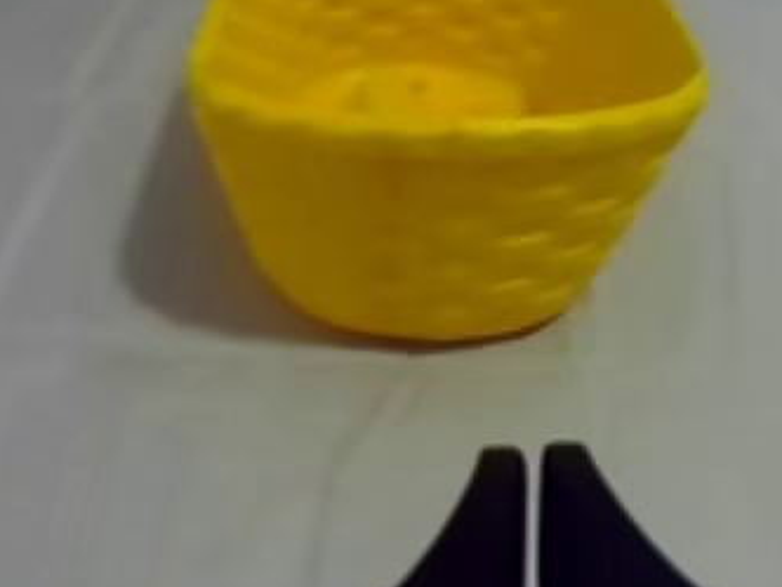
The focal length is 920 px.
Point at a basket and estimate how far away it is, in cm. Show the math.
Location: (434, 215)
Edges: (194, 111), (700, 111)
Span in the image = 700 − 194 = 506 px
Physical span ≈ 18.0 cm
Depth = focal length × physical span ÷ span in the image = 920 × 18.0 ÷ 506 = 32.7 cm
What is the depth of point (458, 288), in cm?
34.6
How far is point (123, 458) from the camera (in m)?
0.323
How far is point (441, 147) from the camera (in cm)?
28.7
